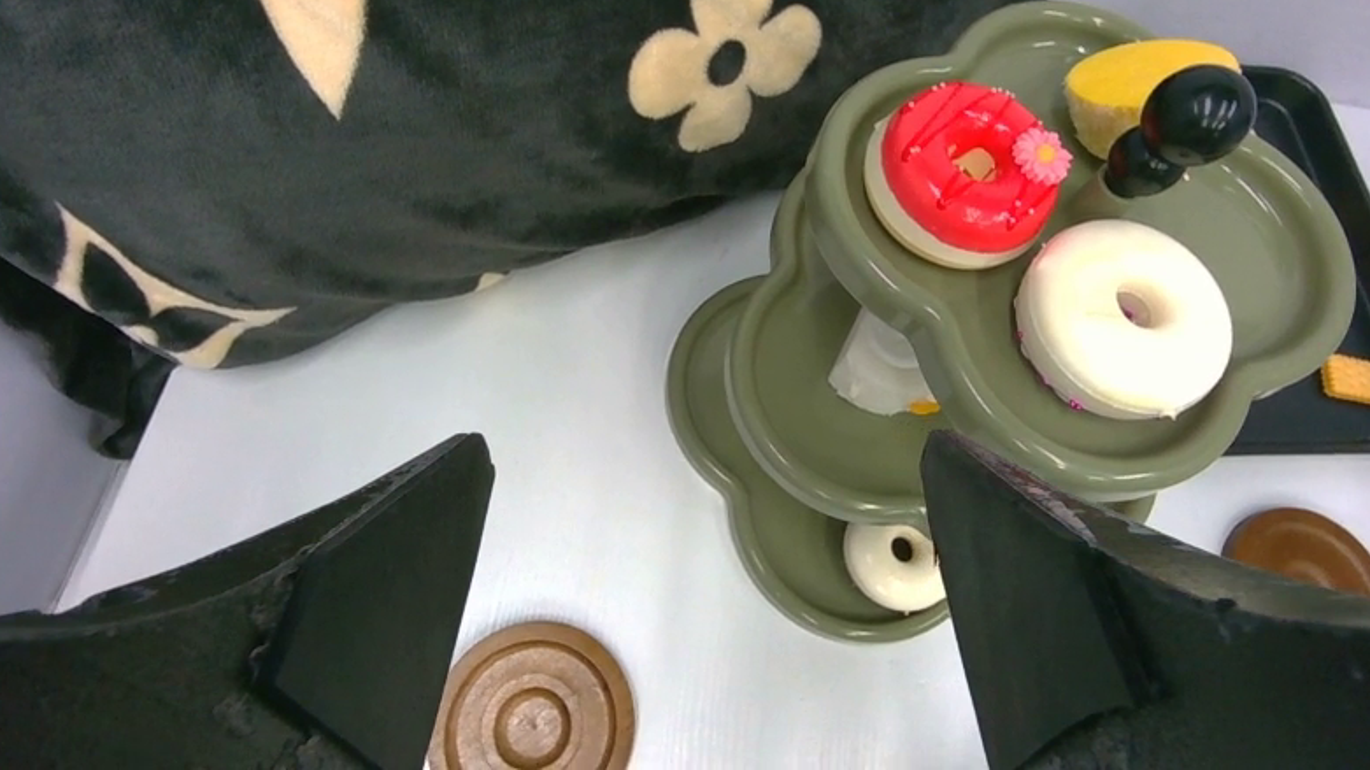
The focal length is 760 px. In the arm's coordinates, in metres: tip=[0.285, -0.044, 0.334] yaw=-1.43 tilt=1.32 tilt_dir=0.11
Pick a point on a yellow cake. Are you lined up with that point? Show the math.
Yellow cake: at (1114, 78)
Spot straight below the gripper: (652, 616)
Error right in the image ≈ 0.157 m
Error up in the image ≈ 0.161 m
Image right, in the arm's axes = (cos(yaw), sin(yaw)) = (cos(-1.43), sin(-1.43)) = (0.140, -0.990)
Image up, in the arm's axes = (-sin(yaw), cos(yaw)) = (0.990, 0.140)
Move = error right · image right + error up · image up = 0.157 · (0.140, -0.990) + 0.161 · (0.990, 0.140) = (0.181, -0.133) m
New position = tip + move = (0.285, -0.044) + (0.181, -0.133) = (0.466, -0.177) m
Length of the move = √(0.181² + (-0.133)²) = 0.225 m
Lined up (within 0.02 m)? 0.225 ≥ 0.02, so no
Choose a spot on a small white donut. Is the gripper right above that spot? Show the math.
Small white donut: at (886, 549)
Spot straight below the gripper: (652, 616)
Error right in the image ≈ 0.134 m
Error up in the image ≈ 0.033 m
Image right, in the arm's axes = (cos(yaw), sin(yaw)) = (cos(-1.43), sin(-1.43)) = (0.140, -0.990)
Image up, in the arm's axes = (-sin(yaw), cos(yaw)) = (0.990, 0.140)
Move = error right · image right + error up · image up = 0.134 · (0.140, -0.990) + 0.033 · (0.990, 0.140) = (0.051, -0.128) m
New position = tip + move = (0.285, -0.044) + (0.051, -0.128) = (0.336, -0.172) m
Length of the move = √(0.051² + (-0.128)²) = 0.138 m
Lined up (within 0.02 m)? 0.138 ≥ 0.02, so no
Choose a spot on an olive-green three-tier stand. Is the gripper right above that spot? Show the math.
Olive-green three-tier stand: at (809, 462)
Spot straight below the gripper: (652, 616)
Error right in the image ≈ 0.065 m
Error up in the image ≈ 0.052 m
Image right, in the arm's axes = (cos(yaw), sin(yaw)) = (cos(-1.43), sin(-1.43)) = (0.140, -0.990)
Image up, in the arm's axes = (-sin(yaw), cos(yaw)) = (0.990, 0.140)
Move = error right · image right + error up · image up = 0.065 · (0.140, -0.990) + 0.052 · (0.990, 0.140) = (0.061, -0.057) m
New position = tip + move = (0.285, -0.044) + (0.061, -0.057) = (0.346, -0.101) m
Length of the move = √(0.061² + (-0.057)²) = 0.083 m
Lined up (within 0.02 m)? 0.083 ≥ 0.02, so no
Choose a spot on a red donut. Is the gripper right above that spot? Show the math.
Red donut: at (969, 218)
Spot straight below the gripper: (652, 616)
Error right in the image ≈ 0.092 m
Error up in the image ≈ 0.096 m
Image right, in the arm's axes = (cos(yaw), sin(yaw)) = (cos(-1.43), sin(-1.43)) = (0.140, -0.990)
Image up, in the arm's axes = (-sin(yaw), cos(yaw)) = (0.990, 0.140)
Move = error right · image right + error up · image up = 0.092 · (0.140, -0.990) + 0.096 · (0.990, 0.140) = (0.108, -0.078) m
New position = tip + move = (0.285, -0.044) + (0.108, -0.078) = (0.393, -0.122) m
Length of the move = √(0.108² + (-0.078)²) = 0.133 m
Lined up (within 0.02 m)? 0.133 ≥ 0.02, so no
